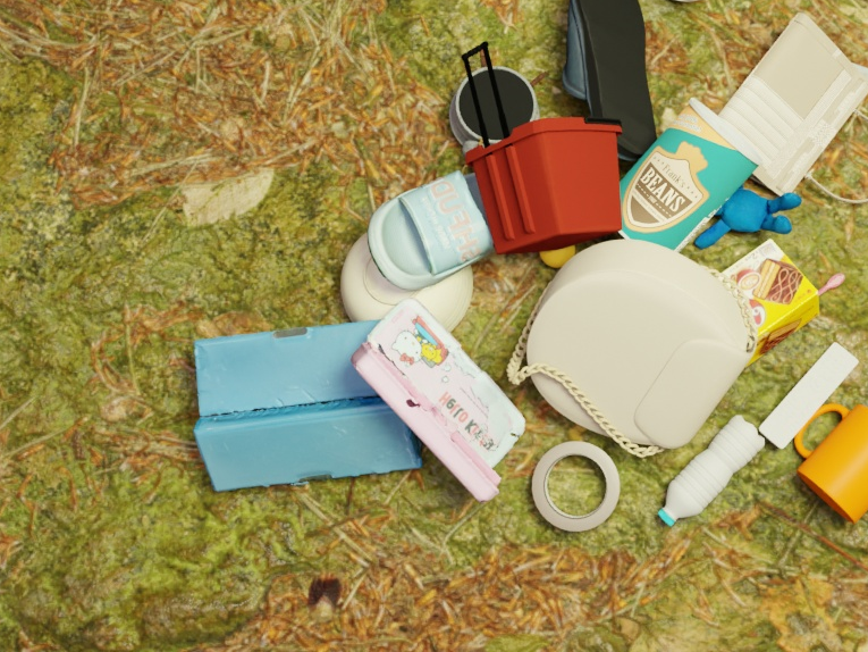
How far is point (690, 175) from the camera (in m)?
1.03
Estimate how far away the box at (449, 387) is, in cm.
107.3
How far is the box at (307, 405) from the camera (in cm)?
111.0
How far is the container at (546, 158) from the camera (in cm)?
105.6
